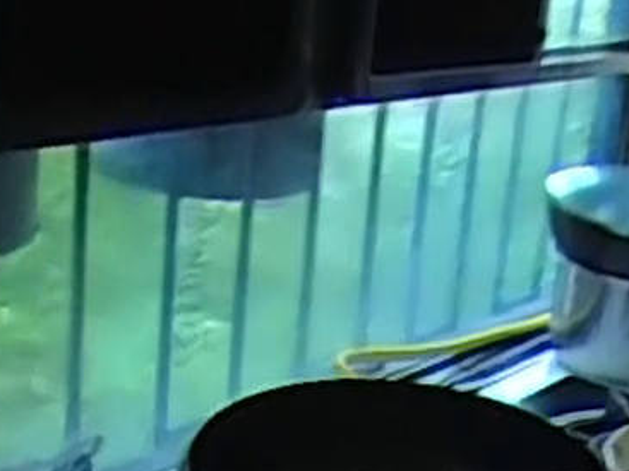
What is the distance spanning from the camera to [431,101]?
1.255 metres

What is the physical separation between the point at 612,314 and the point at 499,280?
12.48 inches

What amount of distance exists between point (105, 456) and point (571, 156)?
0.819 meters

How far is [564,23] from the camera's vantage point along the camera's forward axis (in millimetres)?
1966

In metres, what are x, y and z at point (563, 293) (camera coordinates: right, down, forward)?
(0.296, 0.069, 1.519)

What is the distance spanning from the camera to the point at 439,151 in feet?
4.538

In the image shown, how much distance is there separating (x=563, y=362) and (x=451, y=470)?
67.3 centimetres

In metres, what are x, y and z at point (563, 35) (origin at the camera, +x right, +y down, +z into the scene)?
(0.387, -0.312, 1.993)

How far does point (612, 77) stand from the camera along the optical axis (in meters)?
1.663

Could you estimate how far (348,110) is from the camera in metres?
1.168

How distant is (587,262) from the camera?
54.57 inches

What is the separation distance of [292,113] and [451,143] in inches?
13.64

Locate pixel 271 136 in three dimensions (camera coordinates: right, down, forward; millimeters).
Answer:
(-36, -86, 1126)

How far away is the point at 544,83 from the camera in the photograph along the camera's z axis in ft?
4.902

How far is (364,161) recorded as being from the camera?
4.248 ft

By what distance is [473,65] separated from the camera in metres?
1.275
